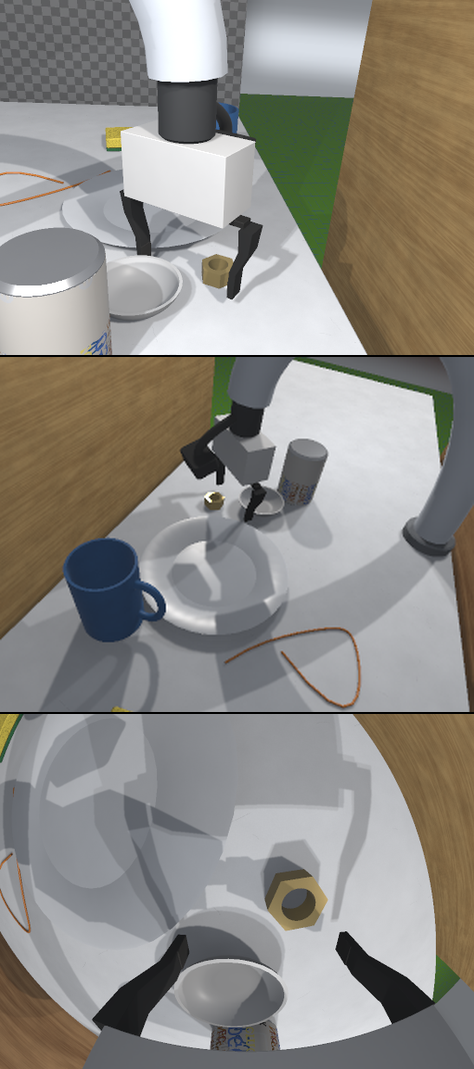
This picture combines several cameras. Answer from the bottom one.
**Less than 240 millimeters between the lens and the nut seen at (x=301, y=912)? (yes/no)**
Yes

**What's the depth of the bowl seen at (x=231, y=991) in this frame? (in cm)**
15.2

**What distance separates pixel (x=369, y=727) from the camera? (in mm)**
284

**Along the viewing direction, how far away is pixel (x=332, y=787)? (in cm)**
9.8

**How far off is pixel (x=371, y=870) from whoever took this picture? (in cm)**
11.5

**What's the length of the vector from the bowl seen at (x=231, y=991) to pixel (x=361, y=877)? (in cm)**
13.9

